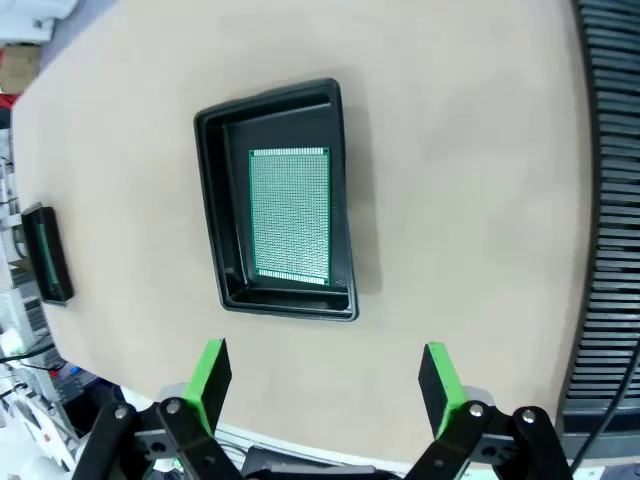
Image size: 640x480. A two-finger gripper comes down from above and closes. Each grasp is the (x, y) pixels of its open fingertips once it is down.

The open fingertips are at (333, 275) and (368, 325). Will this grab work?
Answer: Yes

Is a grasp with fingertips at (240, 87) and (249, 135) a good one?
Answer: Yes

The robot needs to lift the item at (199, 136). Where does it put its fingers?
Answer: [[333, 201], [368, 199]]

